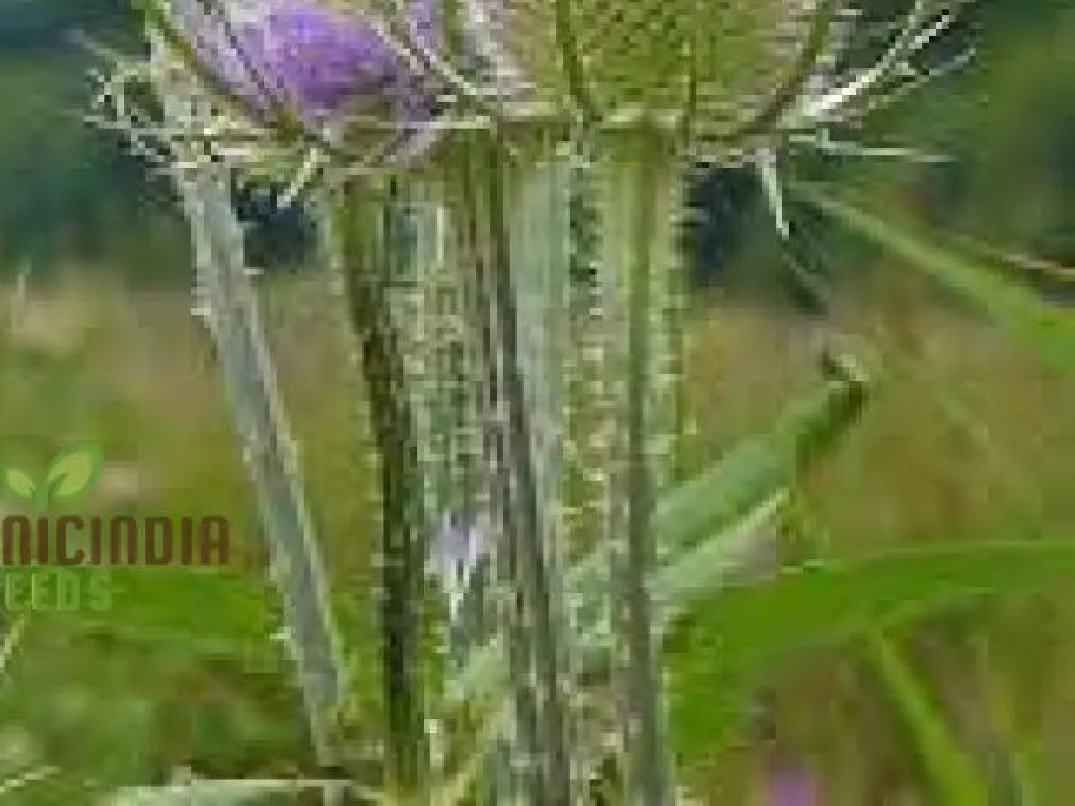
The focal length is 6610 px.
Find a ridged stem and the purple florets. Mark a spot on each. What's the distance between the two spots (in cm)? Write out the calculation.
Ridged stem: pixel (216, 211), depth ≈ 97.9 cm
Purple florets: pixel (313, 56), depth ≈ 92.0 cm
Offset in the image plane ≈ 2.8 cm
Depth offset = 97.9 - 92.0 = 5.9 cm
Total distance = √(offset in the image plane² + depth offset²) = √(2.8² + 5.9²) = 6.5 cm
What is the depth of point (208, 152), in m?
0.927
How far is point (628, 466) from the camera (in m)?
0.851
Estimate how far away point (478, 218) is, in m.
0.910
